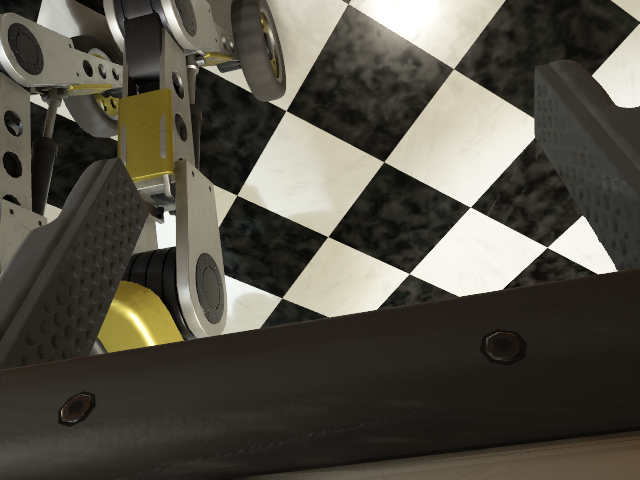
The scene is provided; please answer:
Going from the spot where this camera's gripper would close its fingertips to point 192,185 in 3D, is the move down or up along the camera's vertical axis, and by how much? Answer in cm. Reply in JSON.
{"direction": "up", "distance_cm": 3.7}

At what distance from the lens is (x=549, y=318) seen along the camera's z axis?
0.061 metres

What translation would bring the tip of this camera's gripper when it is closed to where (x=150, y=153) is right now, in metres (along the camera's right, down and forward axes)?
(-0.196, -0.074, 0.484)

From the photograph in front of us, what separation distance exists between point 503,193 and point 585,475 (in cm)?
148.7

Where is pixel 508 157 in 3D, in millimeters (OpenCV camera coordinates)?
(474, -207, 1384)

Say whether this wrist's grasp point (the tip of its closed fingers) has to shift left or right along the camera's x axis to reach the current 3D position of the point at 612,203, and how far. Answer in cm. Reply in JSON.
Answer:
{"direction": "right", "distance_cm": 5.2}

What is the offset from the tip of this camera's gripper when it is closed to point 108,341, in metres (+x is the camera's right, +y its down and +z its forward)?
(-0.213, 0.127, 0.401)

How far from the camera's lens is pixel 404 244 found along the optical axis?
1563mm

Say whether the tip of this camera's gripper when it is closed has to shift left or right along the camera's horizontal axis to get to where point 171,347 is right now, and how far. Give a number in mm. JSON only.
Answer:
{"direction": "left", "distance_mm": 20}

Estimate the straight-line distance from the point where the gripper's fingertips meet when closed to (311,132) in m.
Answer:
1.216

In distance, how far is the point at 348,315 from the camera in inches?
2.68

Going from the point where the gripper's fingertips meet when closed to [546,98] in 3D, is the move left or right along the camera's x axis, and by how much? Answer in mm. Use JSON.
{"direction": "right", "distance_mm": 53}

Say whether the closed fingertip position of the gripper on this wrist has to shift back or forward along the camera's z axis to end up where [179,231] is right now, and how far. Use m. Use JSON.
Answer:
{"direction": "forward", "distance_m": 0.449}

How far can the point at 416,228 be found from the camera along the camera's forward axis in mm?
1527

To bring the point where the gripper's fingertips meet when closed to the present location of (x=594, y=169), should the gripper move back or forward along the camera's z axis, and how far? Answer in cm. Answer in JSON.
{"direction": "back", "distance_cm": 4.2}

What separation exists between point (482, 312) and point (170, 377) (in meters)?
0.038

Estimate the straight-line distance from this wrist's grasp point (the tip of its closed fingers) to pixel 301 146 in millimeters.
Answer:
1235

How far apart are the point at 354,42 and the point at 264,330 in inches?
48.13

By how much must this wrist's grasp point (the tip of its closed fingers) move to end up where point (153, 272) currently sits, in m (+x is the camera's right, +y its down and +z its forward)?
(-0.180, 0.061, 0.441)

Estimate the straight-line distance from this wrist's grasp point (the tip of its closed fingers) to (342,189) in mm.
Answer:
1302
